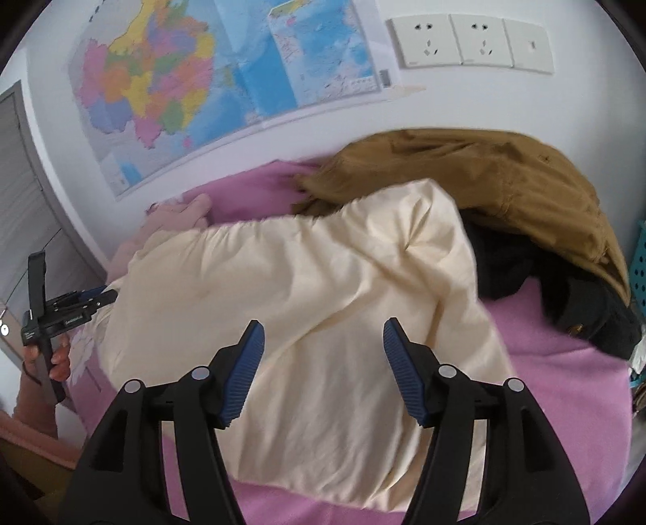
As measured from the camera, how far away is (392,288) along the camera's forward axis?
0.17 metres

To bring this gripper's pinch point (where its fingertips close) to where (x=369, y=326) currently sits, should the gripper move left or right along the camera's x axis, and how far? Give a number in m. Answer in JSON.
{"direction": "right", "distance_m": 0.028}

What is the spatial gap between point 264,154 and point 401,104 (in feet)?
0.87

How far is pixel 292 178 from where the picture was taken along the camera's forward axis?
0.42 metres

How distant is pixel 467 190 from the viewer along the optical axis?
18.4cm

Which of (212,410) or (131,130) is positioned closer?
(212,410)

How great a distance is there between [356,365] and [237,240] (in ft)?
0.54

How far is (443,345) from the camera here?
128mm

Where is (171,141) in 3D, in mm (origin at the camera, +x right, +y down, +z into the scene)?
(-355, -278, 458)

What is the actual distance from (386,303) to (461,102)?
0.33 meters

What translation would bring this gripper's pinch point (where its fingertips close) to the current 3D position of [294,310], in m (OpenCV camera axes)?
(-0.020, -0.003, 0.039)

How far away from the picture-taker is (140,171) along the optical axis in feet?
1.79

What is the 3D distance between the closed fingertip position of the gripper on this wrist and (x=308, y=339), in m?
0.03

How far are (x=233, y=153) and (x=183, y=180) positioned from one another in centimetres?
18.8

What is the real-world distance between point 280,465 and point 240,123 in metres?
0.49

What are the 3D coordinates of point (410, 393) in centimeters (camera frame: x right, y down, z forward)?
(3.0, 4.6, 7.5)

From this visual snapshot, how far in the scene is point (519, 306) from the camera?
0.17 meters

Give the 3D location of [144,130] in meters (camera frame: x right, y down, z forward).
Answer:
(-0.448, -0.327, 0.444)

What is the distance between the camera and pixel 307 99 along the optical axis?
0.34 meters

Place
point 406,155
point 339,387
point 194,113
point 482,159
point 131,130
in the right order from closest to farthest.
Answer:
1. point 339,387
2. point 482,159
3. point 406,155
4. point 194,113
5. point 131,130

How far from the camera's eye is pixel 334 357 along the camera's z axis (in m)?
0.14

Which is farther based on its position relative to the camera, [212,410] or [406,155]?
[406,155]

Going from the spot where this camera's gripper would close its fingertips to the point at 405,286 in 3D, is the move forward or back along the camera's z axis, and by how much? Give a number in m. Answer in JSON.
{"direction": "forward", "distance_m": 0.037}

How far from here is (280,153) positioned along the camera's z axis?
428 mm

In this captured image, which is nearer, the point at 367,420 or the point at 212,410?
the point at 212,410

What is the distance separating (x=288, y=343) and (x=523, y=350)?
182mm

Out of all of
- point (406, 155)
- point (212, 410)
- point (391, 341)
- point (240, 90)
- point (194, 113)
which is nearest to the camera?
point (212, 410)
